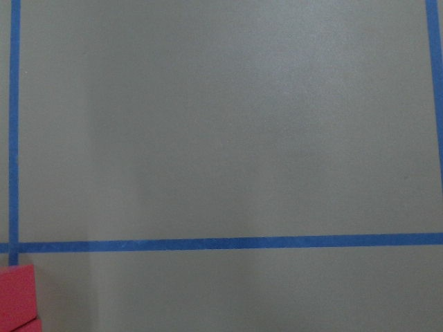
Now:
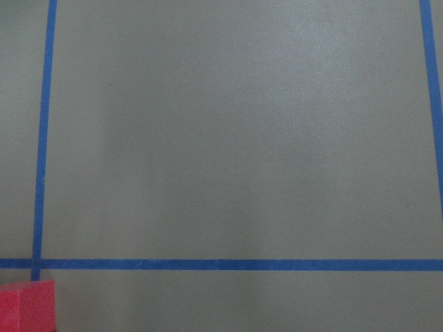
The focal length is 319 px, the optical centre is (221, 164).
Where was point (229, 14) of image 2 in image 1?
out of view
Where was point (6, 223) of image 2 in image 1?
out of view
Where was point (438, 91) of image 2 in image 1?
[440, 54]
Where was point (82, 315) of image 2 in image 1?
[64, 300]
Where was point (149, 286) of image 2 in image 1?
[135, 267]
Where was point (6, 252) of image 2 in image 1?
out of view
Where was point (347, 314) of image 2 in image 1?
[342, 291]
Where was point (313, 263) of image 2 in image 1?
[306, 239]
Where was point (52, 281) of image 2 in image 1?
[31, 265]
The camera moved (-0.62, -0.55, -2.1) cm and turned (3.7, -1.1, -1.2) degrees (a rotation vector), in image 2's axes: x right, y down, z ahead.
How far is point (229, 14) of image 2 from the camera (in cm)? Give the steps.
In image 1: out of view, so can't triangulate
Depth ~ 34.0 cm
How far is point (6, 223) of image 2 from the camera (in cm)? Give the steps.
In image 1: out of view, so can't triangulate
Depth ~ 33.4 cm
